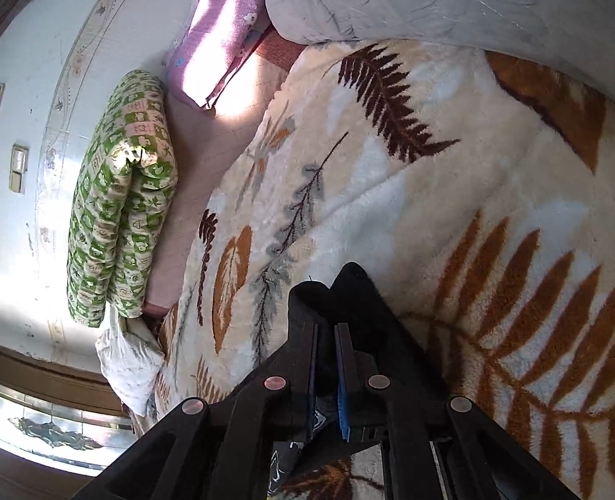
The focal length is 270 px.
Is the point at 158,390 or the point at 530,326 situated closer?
the point at 530,326

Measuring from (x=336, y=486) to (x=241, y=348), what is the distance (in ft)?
0.594

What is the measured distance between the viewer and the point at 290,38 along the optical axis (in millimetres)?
328

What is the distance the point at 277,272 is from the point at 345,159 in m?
0.115

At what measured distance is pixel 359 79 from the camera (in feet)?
0.726

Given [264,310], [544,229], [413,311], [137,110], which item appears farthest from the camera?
[137,110]

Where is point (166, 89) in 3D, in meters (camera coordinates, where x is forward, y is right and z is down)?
(0.441, -0.306, -0.345)

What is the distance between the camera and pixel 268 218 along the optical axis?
292mm

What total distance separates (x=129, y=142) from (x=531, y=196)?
0.447m

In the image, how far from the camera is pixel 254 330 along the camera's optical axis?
262 mm

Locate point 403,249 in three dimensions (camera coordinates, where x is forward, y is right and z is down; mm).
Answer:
(142, 53, 0)

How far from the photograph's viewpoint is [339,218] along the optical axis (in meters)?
0.191

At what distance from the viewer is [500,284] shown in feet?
0.307

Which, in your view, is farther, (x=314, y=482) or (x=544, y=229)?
(x=314, y=482)

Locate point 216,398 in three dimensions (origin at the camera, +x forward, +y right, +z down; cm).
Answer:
(30.6, -12.6, 19.6)

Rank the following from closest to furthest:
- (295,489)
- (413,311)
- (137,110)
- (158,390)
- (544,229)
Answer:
(544,229), (413,311), (295,489), (137,110), (158,390)

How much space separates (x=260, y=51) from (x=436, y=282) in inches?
17.80

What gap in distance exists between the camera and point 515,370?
7.6cm

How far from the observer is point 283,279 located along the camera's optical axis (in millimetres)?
234

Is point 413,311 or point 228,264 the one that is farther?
point 228,264

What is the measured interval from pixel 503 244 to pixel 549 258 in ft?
0.078

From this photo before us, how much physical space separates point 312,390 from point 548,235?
112 mm

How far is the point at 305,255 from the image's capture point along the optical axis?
209 millimetres
